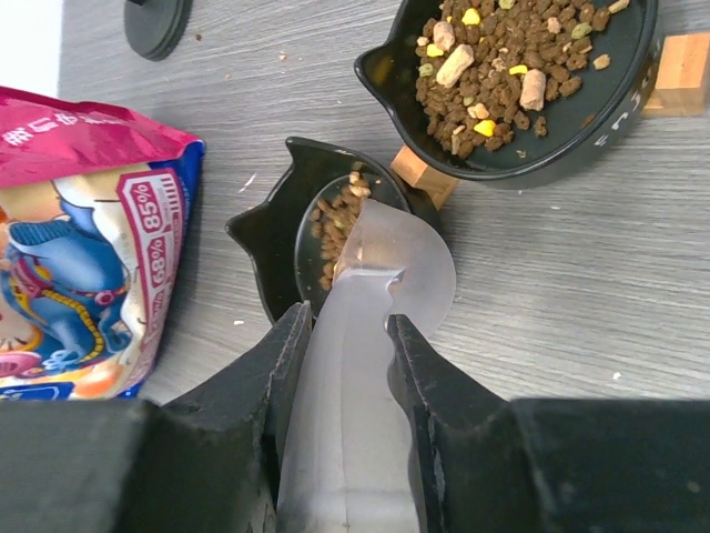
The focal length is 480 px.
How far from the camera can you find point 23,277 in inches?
12.50

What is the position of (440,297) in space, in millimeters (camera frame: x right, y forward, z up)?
(35, 193, -12)

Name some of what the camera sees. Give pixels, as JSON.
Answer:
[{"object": "clear plastic scoop", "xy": [376, 278]}]

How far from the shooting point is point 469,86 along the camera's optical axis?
0.811ft

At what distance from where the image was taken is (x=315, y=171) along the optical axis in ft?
1.009

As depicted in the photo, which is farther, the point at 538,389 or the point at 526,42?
the point at 538,389

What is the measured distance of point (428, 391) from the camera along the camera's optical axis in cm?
8.4

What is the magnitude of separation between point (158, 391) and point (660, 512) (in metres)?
0.540

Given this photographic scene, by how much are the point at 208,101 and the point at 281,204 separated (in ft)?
0.646

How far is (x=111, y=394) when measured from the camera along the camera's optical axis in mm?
417

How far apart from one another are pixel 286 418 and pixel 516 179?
0.176 metres

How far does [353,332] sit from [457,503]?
7.8 centimetres

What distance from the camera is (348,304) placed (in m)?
0.145

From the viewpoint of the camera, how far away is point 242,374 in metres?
0.095

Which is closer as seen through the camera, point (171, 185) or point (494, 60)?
point (494, 60)

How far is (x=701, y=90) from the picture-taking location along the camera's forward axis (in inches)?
7.27

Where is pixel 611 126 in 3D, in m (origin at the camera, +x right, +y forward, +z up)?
(0.110, 0.203, 0.060)

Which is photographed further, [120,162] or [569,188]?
[120,162]
